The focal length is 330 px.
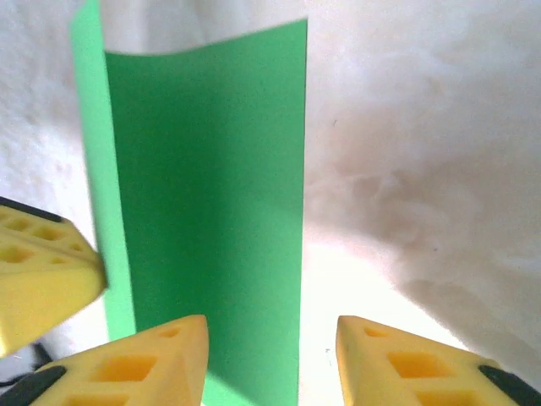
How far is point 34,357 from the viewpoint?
0.488 metres

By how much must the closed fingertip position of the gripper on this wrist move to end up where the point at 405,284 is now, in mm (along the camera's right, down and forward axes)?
(41, -11, 8)

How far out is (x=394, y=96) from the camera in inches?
3.72

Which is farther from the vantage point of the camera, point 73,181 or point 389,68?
point 73,181

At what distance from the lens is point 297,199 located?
0.406 ft

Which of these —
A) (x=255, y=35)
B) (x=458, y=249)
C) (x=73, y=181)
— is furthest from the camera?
(x=73, y=181)

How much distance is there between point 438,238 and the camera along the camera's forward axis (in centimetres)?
9.3

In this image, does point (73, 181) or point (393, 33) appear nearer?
point (393, 33)

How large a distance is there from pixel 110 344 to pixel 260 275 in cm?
7.7

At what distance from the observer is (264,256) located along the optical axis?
13.9 centimetres

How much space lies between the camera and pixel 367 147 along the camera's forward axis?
10.2 centimetres

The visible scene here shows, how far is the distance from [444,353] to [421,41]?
0.253 ft

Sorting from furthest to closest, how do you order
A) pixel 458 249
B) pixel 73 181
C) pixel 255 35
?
pixel 73 181
pixel 255 35
pixel 458 249

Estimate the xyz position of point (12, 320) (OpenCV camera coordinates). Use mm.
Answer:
(-89, 39, 113)

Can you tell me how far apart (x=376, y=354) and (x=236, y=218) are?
0.089 metres

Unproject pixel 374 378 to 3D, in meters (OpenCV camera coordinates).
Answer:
(0.021, 0.035, 0.067)

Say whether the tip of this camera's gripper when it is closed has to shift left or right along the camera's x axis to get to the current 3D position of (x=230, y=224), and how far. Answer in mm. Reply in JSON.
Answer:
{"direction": "left", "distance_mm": 19}

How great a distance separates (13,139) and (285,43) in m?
0.431

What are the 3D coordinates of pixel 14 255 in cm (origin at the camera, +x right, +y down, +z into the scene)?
(-9.6, 1.8, 12.3)

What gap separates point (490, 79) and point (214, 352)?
164 mm

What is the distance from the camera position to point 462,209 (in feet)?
0.287

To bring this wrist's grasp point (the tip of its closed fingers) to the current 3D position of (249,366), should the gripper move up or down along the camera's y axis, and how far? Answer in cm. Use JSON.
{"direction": "down", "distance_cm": 4.1}

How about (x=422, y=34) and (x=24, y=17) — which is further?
(x=24, y=17)

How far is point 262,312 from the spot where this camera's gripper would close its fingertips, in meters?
0.054

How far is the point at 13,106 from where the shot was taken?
37.7 cm

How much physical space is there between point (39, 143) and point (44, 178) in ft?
0.120

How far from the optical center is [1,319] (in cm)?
11.1
